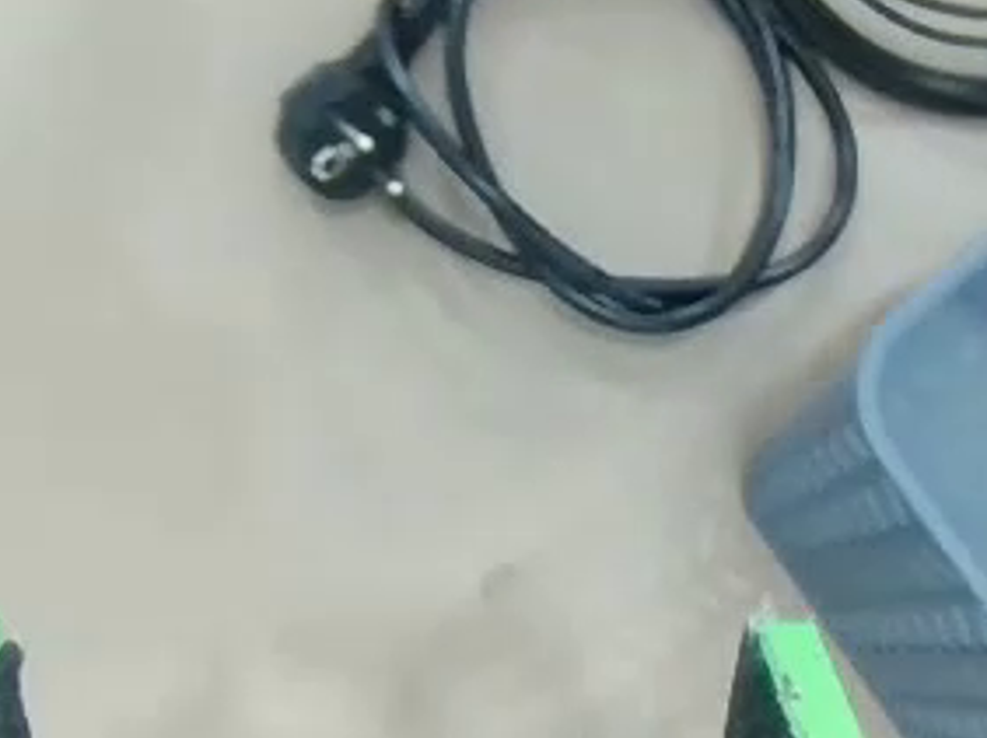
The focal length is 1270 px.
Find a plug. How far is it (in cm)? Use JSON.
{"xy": [341, 131], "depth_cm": 37.1}
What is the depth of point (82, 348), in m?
0.378
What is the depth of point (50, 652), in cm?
35.2
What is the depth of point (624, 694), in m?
0.367
